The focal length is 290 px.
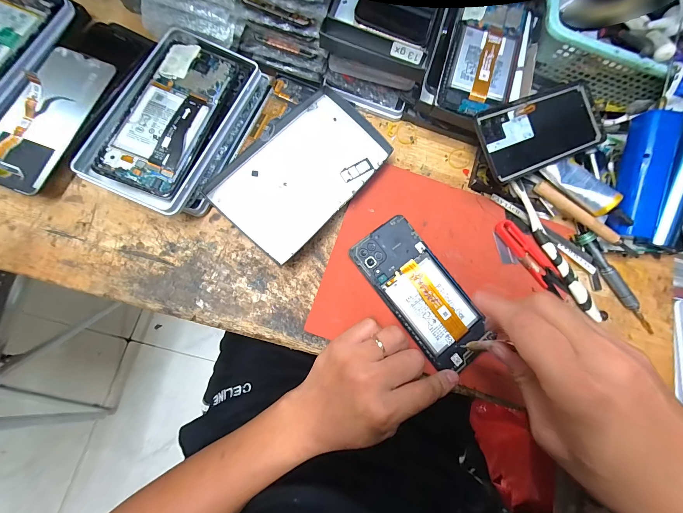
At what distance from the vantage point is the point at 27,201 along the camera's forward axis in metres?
0.28

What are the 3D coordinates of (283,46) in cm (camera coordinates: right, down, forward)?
(-6.2, -22.2, 30.6)

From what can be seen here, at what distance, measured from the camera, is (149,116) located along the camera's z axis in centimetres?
26.5

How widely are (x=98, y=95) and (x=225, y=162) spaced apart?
5.23 inches

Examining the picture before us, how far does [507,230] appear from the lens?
31.6cm

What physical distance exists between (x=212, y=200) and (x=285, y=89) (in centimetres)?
15.3

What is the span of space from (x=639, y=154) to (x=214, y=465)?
0.53 m

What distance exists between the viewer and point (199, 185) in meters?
0.28

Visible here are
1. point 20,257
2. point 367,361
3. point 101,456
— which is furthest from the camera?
point 101,456

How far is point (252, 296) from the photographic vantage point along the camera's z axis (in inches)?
11.40

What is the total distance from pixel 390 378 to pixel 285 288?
0.428 ft

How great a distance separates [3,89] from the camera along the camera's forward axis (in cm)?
26.1

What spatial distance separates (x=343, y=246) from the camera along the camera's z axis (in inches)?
11.95

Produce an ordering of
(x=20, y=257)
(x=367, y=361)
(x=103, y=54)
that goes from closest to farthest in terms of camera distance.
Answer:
(x=367, y=361) < (x=20, y=257) < (x=103, y=54)

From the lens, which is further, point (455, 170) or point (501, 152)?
point (455, 170)

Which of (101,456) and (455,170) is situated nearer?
(455,170)

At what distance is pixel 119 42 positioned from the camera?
0.992 ft

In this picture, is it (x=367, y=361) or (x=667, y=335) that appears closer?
(x=367, y=361)

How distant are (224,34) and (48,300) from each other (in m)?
0.66

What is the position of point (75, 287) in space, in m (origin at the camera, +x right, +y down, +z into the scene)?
(-0.251, 0.029, 0.273)

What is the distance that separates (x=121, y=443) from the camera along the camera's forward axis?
81.1cm

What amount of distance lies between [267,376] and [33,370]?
2.738ft

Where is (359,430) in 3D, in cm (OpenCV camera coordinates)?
(1.5, 14.0, 23.3)
